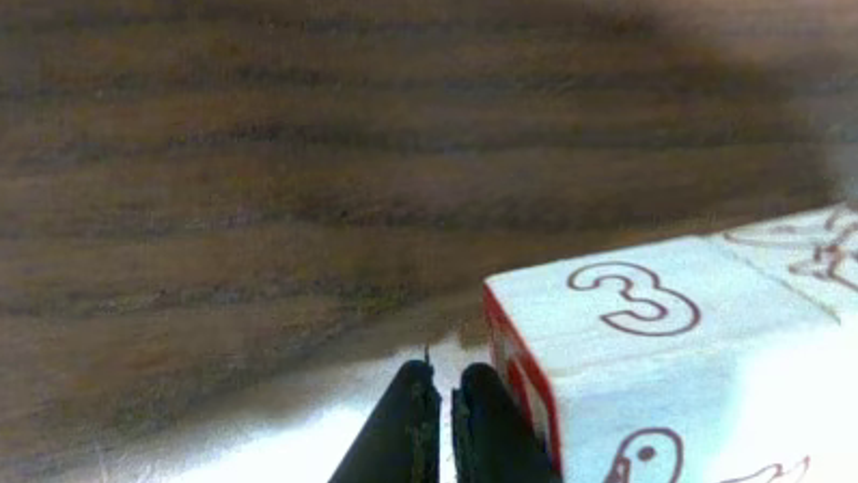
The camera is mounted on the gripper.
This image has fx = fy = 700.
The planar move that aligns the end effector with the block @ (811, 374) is 40mm right and 17mm up.
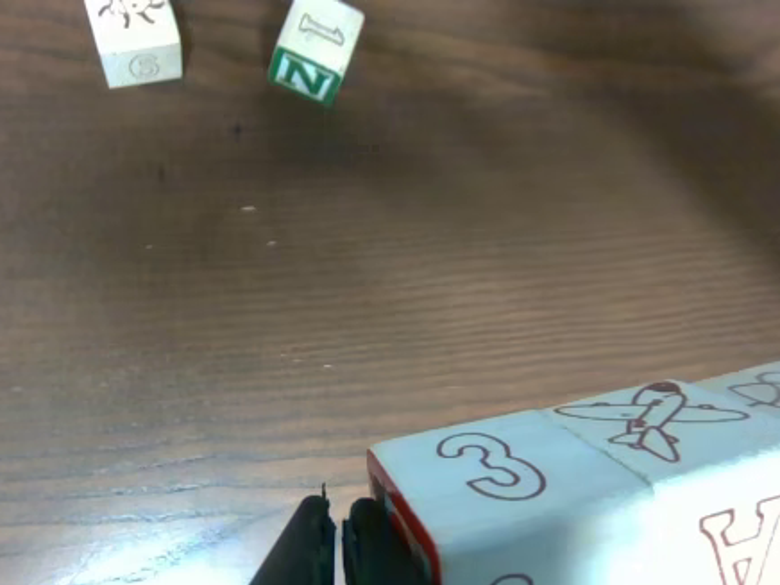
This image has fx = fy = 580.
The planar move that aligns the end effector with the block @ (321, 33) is 9mm left and 75mm up.
